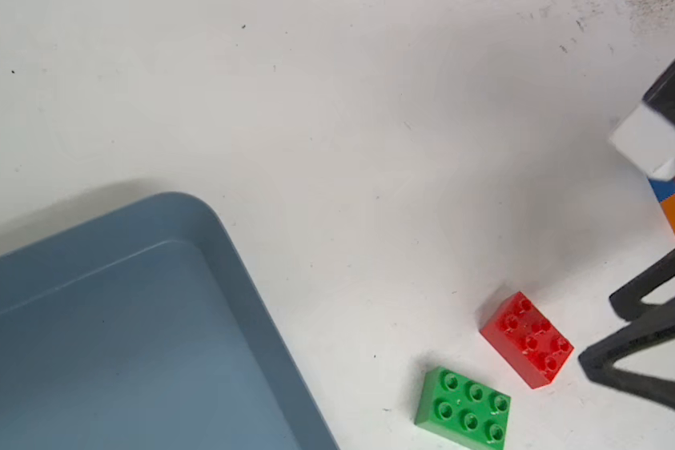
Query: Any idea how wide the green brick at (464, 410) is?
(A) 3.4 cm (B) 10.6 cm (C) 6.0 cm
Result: A
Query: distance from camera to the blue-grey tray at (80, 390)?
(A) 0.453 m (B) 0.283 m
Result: B
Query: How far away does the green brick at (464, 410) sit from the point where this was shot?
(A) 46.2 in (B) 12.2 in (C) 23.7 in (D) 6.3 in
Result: B
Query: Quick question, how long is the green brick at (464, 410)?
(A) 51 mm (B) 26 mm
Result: A
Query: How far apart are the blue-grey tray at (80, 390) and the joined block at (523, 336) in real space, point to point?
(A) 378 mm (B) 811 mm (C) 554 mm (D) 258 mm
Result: D
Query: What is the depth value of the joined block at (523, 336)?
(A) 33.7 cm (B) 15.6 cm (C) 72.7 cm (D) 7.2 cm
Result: A
